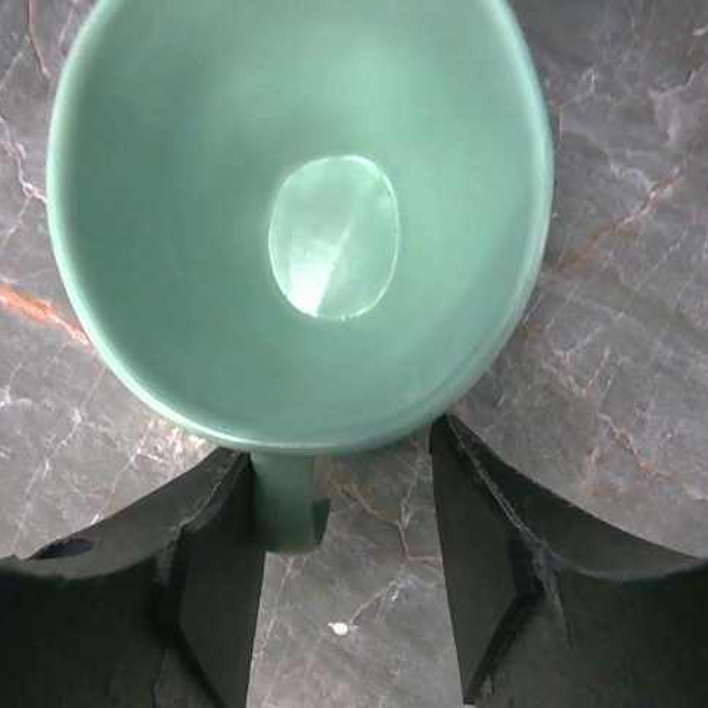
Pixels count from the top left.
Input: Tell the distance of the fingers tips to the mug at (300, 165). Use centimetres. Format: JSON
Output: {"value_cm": 6.5}
